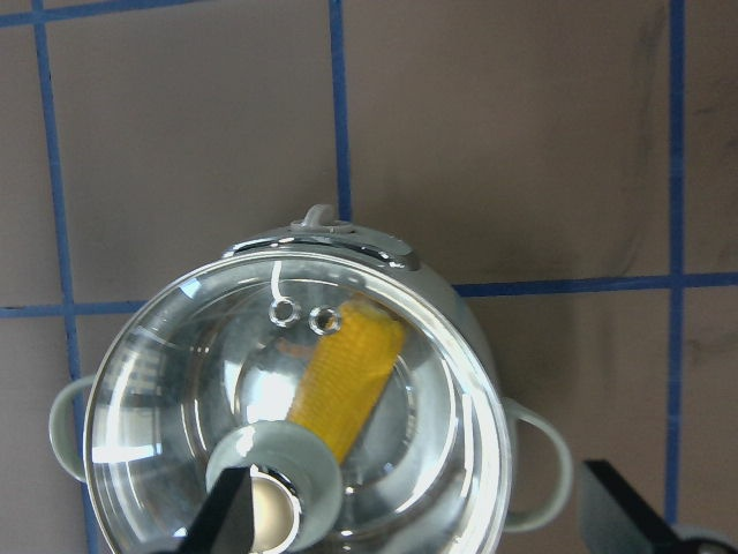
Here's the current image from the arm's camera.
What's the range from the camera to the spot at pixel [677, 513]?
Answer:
0.391 m.
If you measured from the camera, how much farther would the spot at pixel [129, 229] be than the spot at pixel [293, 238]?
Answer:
0.122 m.
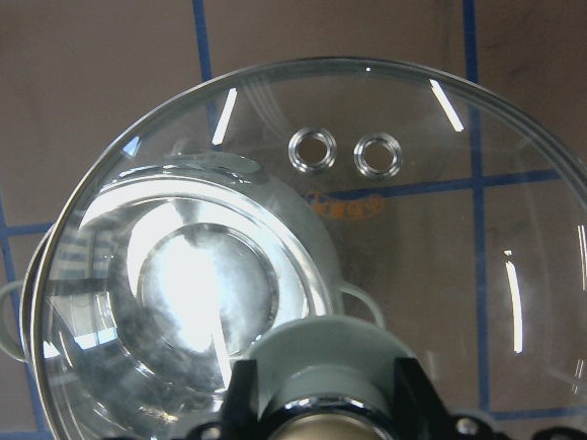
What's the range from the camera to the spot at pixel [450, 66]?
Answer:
0.409 m.
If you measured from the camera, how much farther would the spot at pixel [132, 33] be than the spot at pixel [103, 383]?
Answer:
0.204 m.
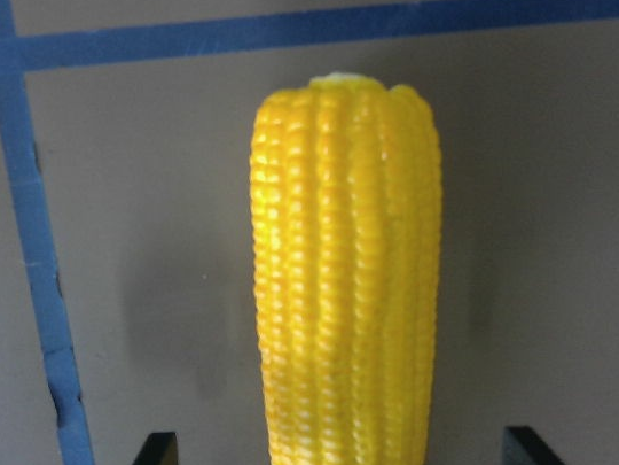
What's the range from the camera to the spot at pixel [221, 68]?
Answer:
0.161 m.
